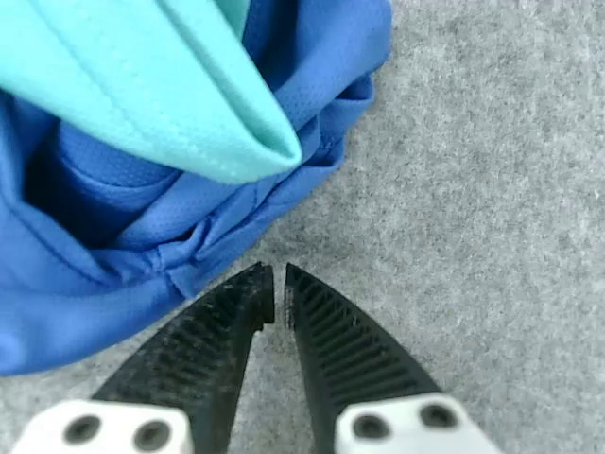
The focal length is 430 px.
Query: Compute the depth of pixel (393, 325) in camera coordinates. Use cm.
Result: about 14.6 cm
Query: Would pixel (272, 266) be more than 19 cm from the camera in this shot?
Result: no
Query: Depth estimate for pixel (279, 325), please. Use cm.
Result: about 13.8 cm
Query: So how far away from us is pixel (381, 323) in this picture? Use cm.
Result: about 14.5 cm
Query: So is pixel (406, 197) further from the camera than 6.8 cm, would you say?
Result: yes
